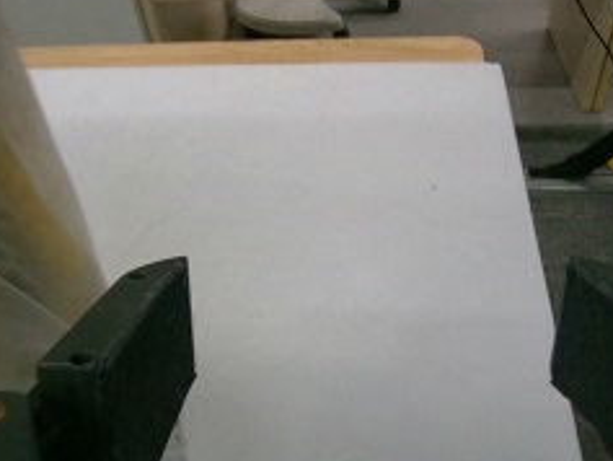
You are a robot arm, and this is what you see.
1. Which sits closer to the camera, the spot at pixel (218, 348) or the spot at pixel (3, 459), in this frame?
The spot at pixel (3, 459)
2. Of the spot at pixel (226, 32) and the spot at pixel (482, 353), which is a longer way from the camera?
The spot at pixel (226, 32)
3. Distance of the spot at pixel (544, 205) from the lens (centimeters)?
126.9 cm
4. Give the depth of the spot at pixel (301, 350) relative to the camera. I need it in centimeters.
22.3 cm
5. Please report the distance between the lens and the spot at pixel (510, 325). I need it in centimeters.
22.3 cm
